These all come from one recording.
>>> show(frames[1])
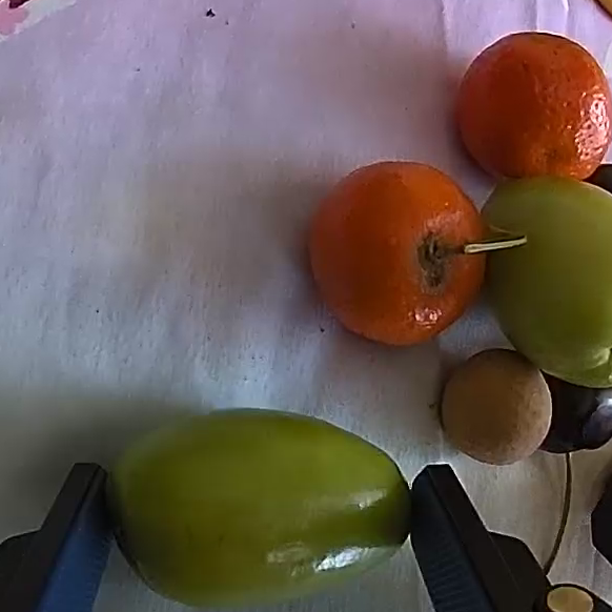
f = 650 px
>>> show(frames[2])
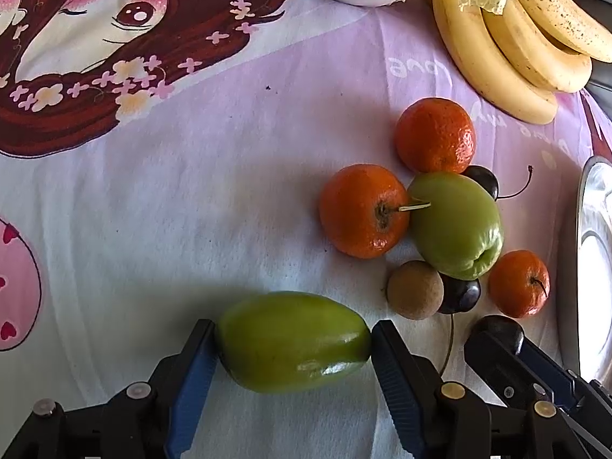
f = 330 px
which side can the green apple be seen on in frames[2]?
Right
